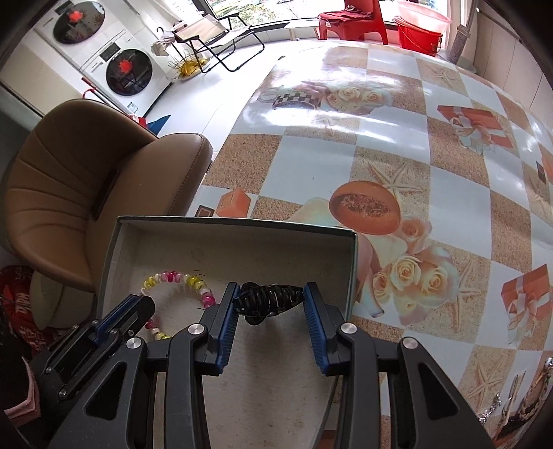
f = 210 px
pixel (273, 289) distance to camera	11.2 cm.
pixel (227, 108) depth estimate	111.9 cm.
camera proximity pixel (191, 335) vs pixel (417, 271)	Pixel (191, 335).
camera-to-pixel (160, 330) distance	15.4 cm.
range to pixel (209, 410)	12.1 cm.
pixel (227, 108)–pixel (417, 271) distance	133.8 cm.
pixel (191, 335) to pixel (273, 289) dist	5.3 cm.
